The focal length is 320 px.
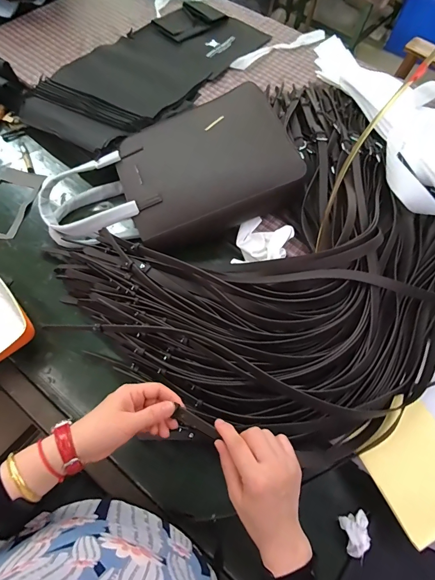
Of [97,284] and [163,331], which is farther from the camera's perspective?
[97,284]

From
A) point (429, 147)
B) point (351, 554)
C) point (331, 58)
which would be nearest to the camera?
point (351, 554)

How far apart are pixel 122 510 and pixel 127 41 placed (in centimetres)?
121.5

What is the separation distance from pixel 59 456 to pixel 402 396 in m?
0.534

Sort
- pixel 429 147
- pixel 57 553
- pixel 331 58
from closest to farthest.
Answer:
pixel 57 553
pixel 429 147
pixel 331 58

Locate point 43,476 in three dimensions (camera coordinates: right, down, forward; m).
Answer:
(-0.192, 0.205, 0.356)

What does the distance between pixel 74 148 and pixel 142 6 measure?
715mm

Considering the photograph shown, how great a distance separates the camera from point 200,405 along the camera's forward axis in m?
0.554

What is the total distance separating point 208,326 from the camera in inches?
24.10

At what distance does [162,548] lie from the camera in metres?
0.375

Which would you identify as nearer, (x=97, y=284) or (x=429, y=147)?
(x=97, y=284)

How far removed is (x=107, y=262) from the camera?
2.188ft

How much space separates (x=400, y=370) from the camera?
21.84 inches

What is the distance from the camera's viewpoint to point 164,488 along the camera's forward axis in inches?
21.51

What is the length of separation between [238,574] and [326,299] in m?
0.464

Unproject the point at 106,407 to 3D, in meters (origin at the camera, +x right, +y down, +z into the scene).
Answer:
(-0.132, 0.141, 0.386)

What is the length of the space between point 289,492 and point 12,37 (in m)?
1.342

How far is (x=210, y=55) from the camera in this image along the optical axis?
1.010 metres

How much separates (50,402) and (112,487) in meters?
0.196

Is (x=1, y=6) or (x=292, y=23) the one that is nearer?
(x=1, y=6)

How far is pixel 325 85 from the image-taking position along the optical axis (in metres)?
0.971

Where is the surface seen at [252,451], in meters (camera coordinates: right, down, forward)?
(0.039, 0.178, 0.355)

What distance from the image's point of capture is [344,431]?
1.748 ft
